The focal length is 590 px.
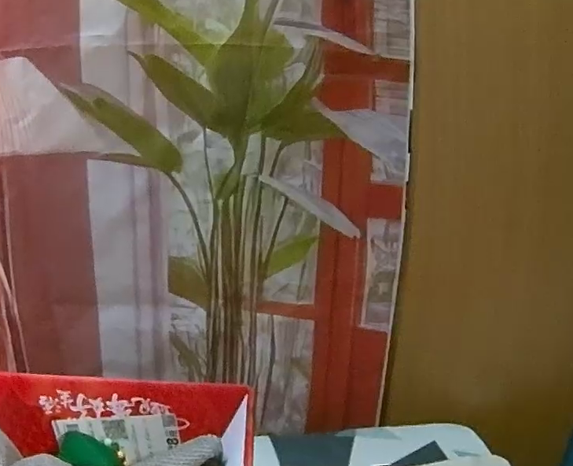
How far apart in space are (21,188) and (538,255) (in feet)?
2.057

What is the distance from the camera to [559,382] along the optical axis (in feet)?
2.213

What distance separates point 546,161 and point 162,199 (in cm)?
45.9

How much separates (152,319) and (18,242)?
20.0 centimetres

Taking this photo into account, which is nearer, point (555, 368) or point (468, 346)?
point (555, 368)

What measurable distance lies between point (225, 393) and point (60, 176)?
1.097ft

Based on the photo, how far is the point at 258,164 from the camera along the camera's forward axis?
69.8cm

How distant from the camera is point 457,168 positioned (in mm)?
695

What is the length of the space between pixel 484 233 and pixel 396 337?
191 mm

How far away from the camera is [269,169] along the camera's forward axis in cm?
70.2

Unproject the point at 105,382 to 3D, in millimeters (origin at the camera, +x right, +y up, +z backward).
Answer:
(-171, -141, -526)

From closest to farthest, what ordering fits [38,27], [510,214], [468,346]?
[38,27] → [510,214] → [468,346]

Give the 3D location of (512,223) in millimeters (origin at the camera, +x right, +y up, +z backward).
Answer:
(274, 19, -673)

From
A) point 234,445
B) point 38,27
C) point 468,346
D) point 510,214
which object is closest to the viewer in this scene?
point 234,445

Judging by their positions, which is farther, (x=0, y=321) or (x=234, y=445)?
(x=0, y=321)

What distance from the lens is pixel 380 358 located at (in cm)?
78.4

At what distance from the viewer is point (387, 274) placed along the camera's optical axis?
75.5 cm

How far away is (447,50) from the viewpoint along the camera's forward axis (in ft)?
2.186

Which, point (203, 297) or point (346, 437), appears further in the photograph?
point (203, 297)

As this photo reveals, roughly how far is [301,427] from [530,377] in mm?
325

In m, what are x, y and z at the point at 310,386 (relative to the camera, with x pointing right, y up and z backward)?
(0.035, -0.206, -0.779)

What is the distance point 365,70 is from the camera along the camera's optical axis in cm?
68.4

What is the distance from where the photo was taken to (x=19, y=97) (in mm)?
631
